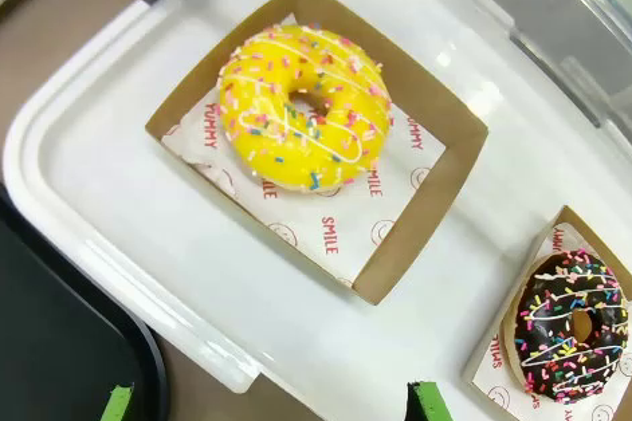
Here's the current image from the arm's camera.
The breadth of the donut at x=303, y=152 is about 8.7 cm.
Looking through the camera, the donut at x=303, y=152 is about 23.0 cm away.
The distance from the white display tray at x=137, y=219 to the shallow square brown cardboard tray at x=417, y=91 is 17.2 cm.
